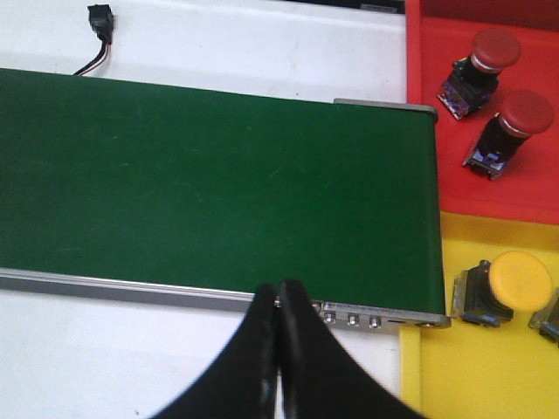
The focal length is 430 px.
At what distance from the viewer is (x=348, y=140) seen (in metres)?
0.312

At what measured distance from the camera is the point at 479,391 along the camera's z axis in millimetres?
307

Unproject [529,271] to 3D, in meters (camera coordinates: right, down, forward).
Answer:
(0.156, 0.044, 0.267)

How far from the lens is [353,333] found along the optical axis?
1.061ft

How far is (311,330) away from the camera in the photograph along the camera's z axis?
0.087m

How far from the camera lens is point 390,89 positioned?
1.373 ft

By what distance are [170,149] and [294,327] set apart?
0.239 meters

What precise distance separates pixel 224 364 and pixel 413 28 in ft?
1.344

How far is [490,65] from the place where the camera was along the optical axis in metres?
0.339

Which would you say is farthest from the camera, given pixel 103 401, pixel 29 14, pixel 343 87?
pixel 29 14

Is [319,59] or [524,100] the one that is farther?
[319,59]

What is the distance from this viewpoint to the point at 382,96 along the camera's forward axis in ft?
1.361

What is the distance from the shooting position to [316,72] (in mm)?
424

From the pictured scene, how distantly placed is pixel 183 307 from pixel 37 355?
106 mm

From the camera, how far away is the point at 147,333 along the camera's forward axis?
32.1 centimetres

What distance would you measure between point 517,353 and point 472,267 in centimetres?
6.8

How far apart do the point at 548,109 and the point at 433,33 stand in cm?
17.1

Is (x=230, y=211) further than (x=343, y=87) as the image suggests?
No

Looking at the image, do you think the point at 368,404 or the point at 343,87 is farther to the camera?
the point at 343,87

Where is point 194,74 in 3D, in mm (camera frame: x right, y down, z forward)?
(-80, -121, 418)

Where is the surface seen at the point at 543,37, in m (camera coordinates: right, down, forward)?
(0.274, -0.166, 0.445)

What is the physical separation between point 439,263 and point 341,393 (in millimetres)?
233

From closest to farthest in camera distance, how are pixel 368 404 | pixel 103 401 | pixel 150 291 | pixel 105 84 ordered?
pixel 368 404, pixel 150 291, pixel 103 401, pixel 105 84
